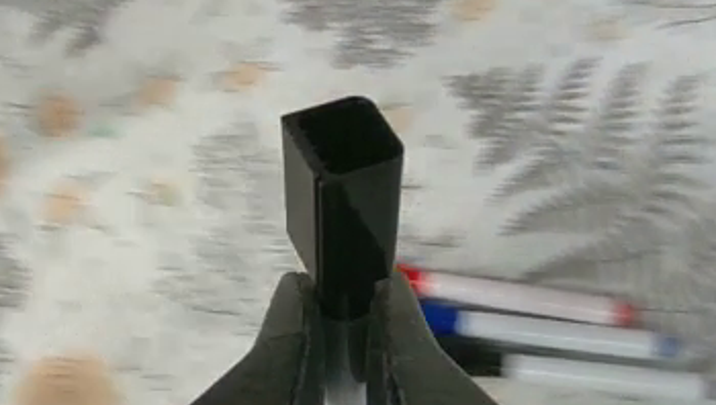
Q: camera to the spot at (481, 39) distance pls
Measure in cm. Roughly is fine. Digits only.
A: 34
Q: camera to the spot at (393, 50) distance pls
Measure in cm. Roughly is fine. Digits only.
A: 35
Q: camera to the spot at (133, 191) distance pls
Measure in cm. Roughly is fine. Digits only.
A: 35
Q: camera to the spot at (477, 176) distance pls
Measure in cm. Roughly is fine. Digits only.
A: 33
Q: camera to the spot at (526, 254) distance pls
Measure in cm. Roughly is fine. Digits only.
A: 32
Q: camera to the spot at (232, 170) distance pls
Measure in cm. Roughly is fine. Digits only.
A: 34
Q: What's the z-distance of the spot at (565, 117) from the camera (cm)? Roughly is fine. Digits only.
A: 33
